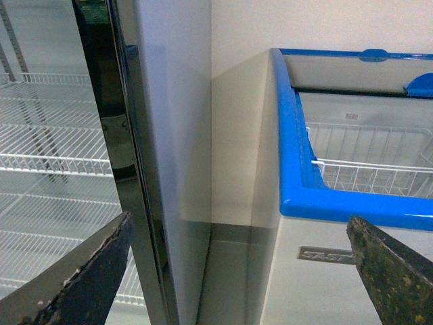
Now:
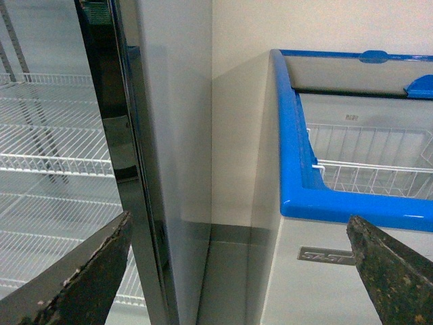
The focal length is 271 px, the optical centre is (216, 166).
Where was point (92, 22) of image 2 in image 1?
[89, 21]
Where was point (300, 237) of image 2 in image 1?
[300, 236]
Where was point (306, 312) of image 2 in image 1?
[305, 311]
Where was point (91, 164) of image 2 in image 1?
[90, 163]
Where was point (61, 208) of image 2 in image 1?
[61, 207]
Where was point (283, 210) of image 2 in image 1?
[282, 209]
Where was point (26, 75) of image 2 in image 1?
[25, 75]
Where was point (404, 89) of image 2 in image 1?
[404, 88]
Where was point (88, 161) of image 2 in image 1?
[87, 161]
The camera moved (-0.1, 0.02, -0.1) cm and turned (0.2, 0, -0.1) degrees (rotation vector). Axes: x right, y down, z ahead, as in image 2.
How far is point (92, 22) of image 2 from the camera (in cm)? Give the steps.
Match in image 1: (89, 21)
Lens distortion: small
With the camera's turn undone = (89, 21) rotated by (-0.2, 0, 0.1) degrees = (89, 22)
Shift in x = 89 - 92 = -3 px, too small to triangulate
Depth ≈ 21.7 cm
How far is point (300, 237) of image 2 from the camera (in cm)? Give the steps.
Match in image 1: (300, 236)
Lens distortion: small
With the camera's turn undone = (300, 236) rotated by (-0.2, 0, 0.1) degrees = (300, 237)
Shift in x = 300 - 300 = 0 px, too small to triangulate
Depth ≈ 31.5 cm
